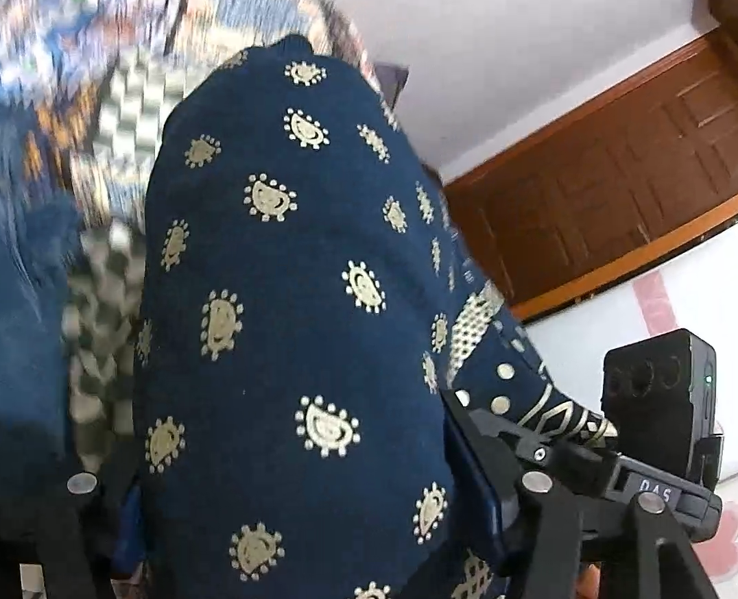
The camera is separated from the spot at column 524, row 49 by 1510 mm.
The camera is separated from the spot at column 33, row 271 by 155 mm.
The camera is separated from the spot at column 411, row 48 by 1411 mm.
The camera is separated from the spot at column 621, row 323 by 1119 mm.
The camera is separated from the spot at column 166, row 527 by 61 mm.
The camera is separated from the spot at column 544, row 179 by 1925 mm.
